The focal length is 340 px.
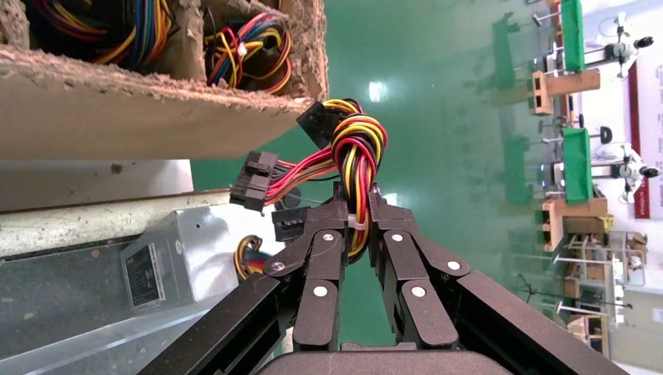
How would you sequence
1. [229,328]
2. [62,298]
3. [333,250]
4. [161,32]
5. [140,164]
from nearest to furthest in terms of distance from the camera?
[229,328] < [333,250] < [161,32] < [62,298] < [140,164]

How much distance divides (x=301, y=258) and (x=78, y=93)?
16.5 centimetres

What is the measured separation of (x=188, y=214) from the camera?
28.3 cm

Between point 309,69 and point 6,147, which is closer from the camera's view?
point 6,147

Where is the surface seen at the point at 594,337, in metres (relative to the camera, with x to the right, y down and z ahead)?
(3.511, 1.965, 4.543)

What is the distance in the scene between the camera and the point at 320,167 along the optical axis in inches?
6.74

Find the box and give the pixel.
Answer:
(184, 254)

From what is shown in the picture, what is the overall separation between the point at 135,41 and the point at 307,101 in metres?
0.134

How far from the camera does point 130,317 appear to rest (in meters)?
0.347

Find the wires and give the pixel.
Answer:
(356, 148)

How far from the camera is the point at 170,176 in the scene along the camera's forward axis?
0.469 metres

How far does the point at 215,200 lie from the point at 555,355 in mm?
303

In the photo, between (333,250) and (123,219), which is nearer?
(333,250)

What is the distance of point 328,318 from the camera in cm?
7.9

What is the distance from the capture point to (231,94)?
0.787 feet

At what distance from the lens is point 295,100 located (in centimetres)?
29.2

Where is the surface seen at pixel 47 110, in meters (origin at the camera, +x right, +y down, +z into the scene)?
(-0.161, -0.046, 0.190)

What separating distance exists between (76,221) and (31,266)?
0.092 m

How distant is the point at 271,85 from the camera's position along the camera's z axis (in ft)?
1.028
